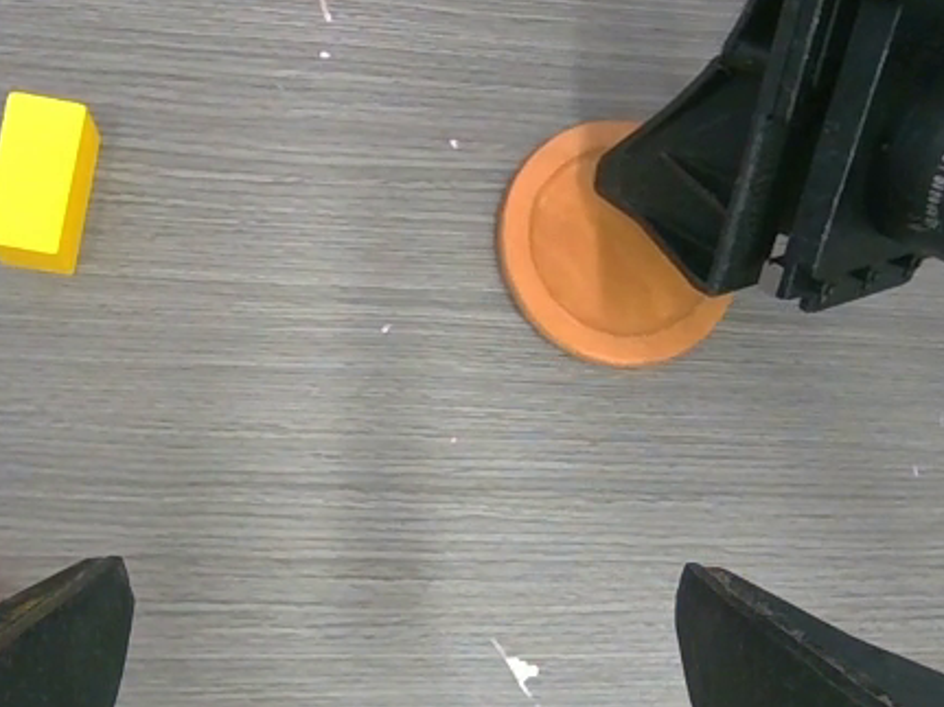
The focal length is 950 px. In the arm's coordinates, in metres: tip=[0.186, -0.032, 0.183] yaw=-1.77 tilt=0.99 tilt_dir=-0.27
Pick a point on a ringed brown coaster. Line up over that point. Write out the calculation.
Ringed brown coaster: pixel (601, 292)
Where the gripper would land: (347, 576)
Offset right in the picture: about 0.089 m
Offset up in the picture: about 0.102 m
Picture right, in the arm's axes = (cos(yaw), sin(yaw)) = (cos(-1.77), sin(-1.77)) = (-0.198, -0.980)
Picture up, in the arm's axes = (-sin(yaw), cos(yaw)) = (0.980, -0.198)
Move = offset right * picture right + offset up * picture up = 0.089 * (-0.198, -0.980) + 0.102 * (0.980, -0.198) = (0.082, -0.107) m
New position = tip + move = (0.186, -0.032) + (0.082, -0.107) = (0.268, -0.139) m
Distance to move = sqrt(0.082^2 + (-0.107)^2) = 0.135 m
Lined up before the move (within 0.02 m)? 0.135 >= 0.02, so no
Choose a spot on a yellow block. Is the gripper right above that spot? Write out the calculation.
Yellow block: pixel (40, 160)
Where the gripper would land: (347, 576)
Offset right in the picture: about -0.100 m
Offset up in the picture: about 0.131 m
Picture right, in the arm's axes = (cos(yaw), sin(yaw)) = (cos(-1.77), sin(-1.77)) = (-0.198, -0.980)
Picture up, in the arm's axes = (-sin(yaw), cos(yaw)) = (0.980, -0.198)
Move = offset right * picture right + offset up * picture up = -0.100 * (-0.198, -0.980) + 0.131 * (0.980, -0.198) = (0.148, 0.072) m
New position = tip + move = (0.186, -0.032) + (0.148, 0.072) = (0.334, 0.040) m
Distance to move = sqrt(0.148^2 + 0.072^2) = 0.165 m
Lined up (within 0.02 m)? 0.165 >= 0.02, so no
